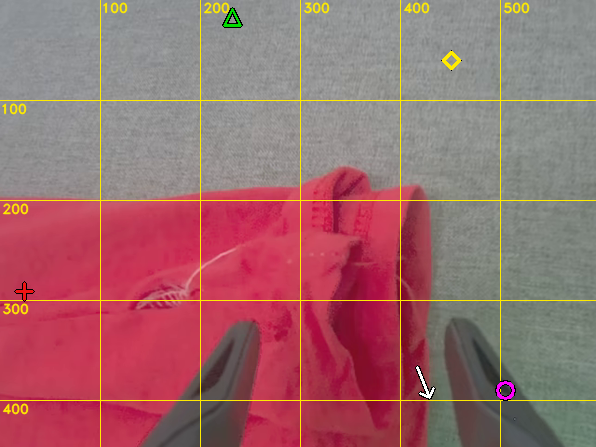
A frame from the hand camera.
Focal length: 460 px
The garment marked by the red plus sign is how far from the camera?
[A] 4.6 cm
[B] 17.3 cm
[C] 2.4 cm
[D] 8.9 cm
[B]

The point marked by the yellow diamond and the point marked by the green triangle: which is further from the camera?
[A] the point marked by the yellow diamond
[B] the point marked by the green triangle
[B]

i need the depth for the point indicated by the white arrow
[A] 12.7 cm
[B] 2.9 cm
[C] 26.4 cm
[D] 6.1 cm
[A]

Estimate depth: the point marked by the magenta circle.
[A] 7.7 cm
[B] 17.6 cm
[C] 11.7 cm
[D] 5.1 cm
[A]

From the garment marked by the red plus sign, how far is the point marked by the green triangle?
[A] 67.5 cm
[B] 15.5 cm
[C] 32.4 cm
[B]

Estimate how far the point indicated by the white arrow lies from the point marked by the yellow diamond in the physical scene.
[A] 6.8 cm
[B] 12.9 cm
[B]

